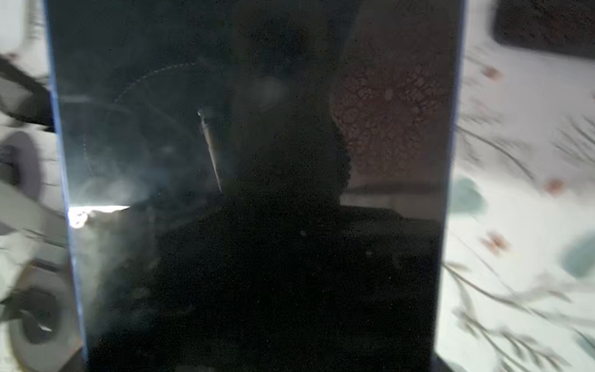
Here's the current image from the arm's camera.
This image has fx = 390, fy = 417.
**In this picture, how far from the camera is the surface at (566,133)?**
Approx. 8.3 inches.

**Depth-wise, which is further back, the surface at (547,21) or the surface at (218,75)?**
The surface at (547,21).

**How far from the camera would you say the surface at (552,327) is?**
Approx. 8.2 inches.

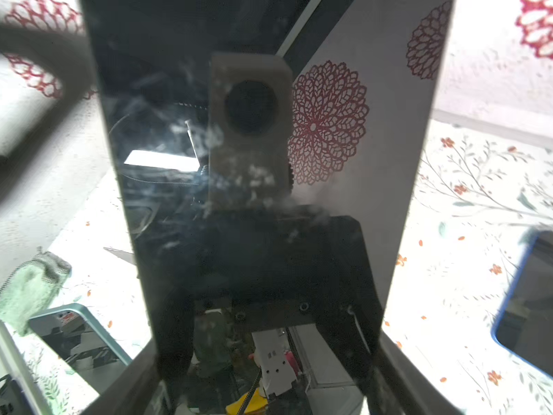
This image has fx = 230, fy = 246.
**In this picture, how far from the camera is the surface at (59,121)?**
Approx. 19.0 inches.

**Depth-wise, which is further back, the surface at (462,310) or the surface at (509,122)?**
The surface at (509,122).

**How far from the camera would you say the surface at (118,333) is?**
Approx. 15.6 inches.

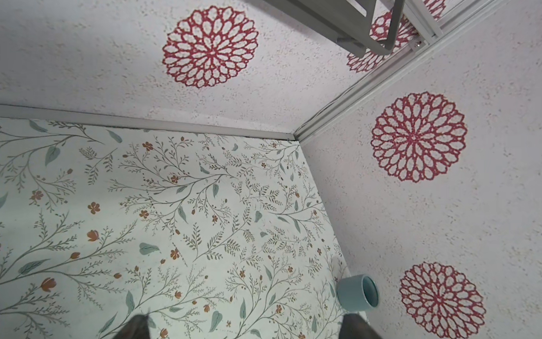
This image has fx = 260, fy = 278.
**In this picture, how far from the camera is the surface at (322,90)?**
Approx. 28.4 inches.

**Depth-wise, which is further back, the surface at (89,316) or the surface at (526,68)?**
The surface at (526,68).

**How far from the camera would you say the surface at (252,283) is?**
Approx. 19.6 inches.

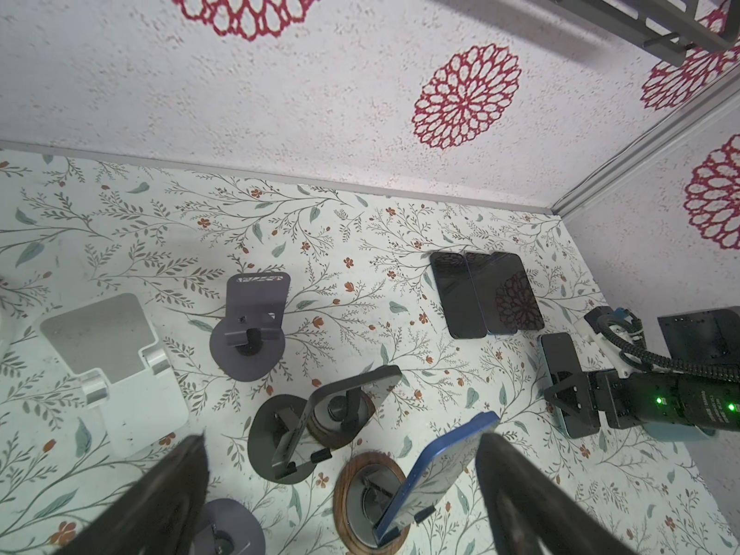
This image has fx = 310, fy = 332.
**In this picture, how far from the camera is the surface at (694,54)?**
Approx. 21.0 inches.

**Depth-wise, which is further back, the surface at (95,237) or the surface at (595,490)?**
The surface at (595,490).

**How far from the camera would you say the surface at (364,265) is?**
Approx. 18.6 inches.

